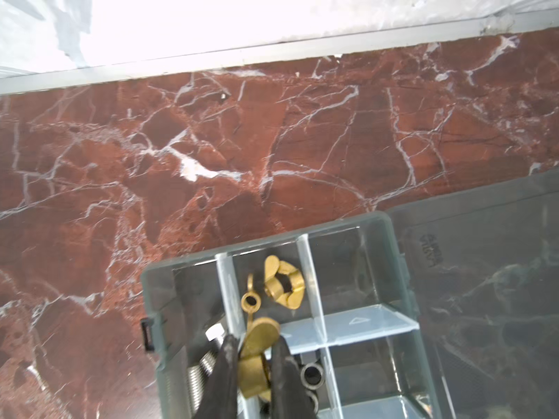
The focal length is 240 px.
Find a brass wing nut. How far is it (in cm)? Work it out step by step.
Location: (291, 299)
Edges: (264, 273), (304, 294)
Size in pixels = √((304 - 264)² + (294 - 273)²) = 45 px
Real size ≈ 3.9 cm
Distance from the camera = focal length × real size / size in pixels = 240 × 3.9 / 45 = 20.8 cm
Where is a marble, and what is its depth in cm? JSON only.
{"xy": [79, 184], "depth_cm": 25.1}
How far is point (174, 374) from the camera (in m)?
0.194
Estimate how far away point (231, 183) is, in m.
0.239
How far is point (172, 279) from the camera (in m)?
0.220
